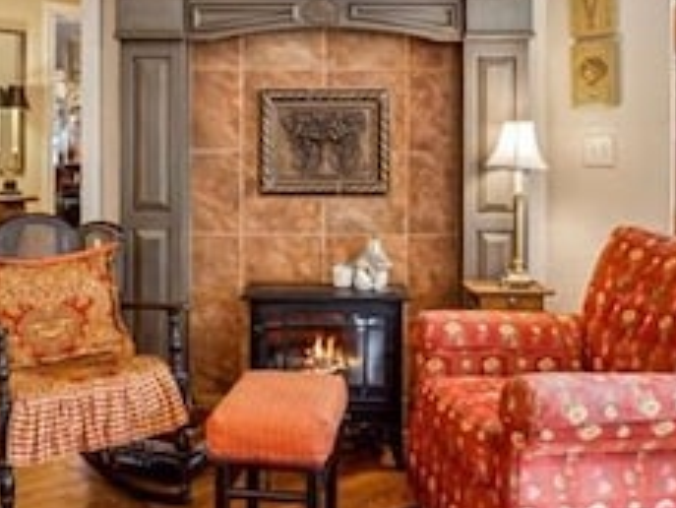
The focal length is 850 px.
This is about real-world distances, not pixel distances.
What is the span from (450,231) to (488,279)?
0.88 ft

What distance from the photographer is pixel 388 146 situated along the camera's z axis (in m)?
3.56

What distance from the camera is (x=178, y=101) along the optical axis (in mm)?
3438

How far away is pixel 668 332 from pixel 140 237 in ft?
6.83

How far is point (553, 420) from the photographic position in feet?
6.38

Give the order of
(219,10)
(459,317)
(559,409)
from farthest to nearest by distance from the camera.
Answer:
(219,10) → (459,317) → (559,409)

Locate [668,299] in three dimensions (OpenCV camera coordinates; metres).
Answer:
(0.93, 0.12, 2.41)

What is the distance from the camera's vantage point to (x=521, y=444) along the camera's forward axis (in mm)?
1986

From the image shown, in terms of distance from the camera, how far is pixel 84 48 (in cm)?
351

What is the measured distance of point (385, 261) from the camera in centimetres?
340

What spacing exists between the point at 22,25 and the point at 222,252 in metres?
2.90

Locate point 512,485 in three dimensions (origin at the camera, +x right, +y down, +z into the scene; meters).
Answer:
(0.40, 0.52, 2.01)

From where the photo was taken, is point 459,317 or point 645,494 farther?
point 459,317

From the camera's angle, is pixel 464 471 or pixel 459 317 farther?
pixel 459 317

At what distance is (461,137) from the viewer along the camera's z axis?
11.5 feet

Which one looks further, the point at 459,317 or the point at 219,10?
the point at 219,10

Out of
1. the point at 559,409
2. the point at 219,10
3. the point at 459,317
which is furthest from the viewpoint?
the point at 219,10

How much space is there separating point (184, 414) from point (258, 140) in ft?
4.12

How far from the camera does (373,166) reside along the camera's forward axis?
3563mm

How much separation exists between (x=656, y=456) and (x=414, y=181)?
176cm

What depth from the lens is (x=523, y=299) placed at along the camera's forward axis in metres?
3.21

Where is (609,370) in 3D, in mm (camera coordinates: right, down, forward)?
(802, 334, 2556)

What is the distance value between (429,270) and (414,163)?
0.45 metres
